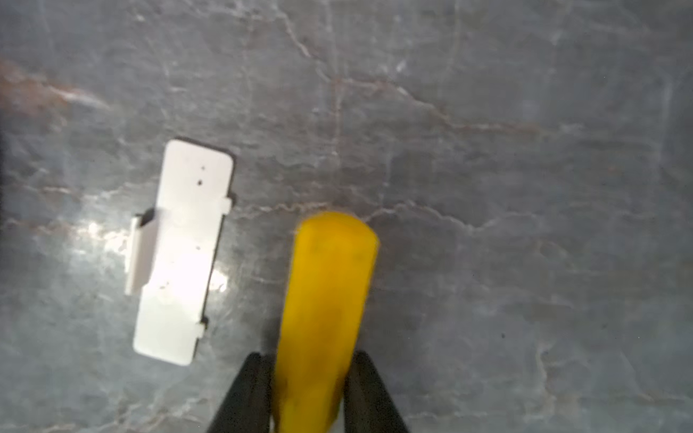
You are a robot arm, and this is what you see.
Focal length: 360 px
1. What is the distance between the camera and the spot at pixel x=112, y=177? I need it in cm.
8.4 cm.
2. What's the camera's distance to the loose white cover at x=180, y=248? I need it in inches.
3.5 in.
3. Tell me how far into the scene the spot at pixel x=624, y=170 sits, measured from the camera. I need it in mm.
92 mm.
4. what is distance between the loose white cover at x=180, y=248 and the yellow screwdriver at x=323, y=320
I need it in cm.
4.1 cm.
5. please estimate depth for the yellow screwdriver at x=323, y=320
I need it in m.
0.083 m.
